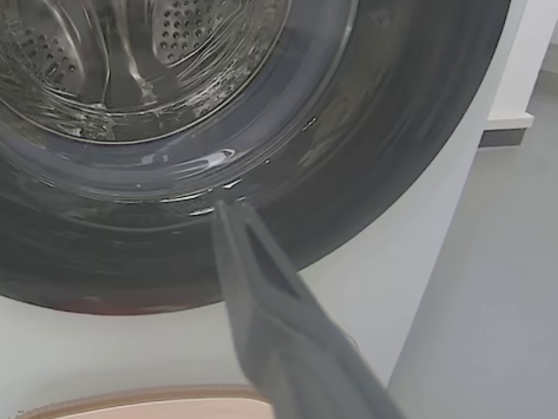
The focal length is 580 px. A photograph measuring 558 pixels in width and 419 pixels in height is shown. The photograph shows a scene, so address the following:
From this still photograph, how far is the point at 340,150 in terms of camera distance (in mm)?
479

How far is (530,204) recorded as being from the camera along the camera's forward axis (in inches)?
48.95

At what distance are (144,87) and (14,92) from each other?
11.0cm

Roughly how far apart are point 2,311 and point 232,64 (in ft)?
0.984

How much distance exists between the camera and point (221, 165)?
49.4 centimetres

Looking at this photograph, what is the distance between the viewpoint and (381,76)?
1.504 feet

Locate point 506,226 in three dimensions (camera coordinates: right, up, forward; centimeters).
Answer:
(39.3, -2.8, 116.7)

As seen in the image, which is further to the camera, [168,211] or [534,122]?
[534,122]

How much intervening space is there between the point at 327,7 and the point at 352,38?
0.031 metres

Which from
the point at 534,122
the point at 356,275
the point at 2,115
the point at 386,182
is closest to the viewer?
the point at 2,115

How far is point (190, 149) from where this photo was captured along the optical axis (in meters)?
0.502

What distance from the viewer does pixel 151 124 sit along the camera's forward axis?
0.494 m

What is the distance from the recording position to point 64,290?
453 mm

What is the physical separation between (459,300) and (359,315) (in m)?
0.372

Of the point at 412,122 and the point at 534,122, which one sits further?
the point at 534,122

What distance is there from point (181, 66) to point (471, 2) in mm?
216

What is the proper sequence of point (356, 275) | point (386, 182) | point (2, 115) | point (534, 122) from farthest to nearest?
1. point (534, 122)
2. point (356, 275)
3. point (386, 182)
4. point (2, 115)

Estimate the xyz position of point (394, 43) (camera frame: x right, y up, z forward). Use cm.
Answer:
(8.1, 12.1, 44.7)

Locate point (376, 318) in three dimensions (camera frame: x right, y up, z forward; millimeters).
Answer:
(98, -115, 665)

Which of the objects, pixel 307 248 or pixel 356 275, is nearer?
pixel 307 248

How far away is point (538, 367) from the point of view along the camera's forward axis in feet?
2.888

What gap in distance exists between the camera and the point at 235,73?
19.61 inches

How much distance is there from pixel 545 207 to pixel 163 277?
37.98 inches
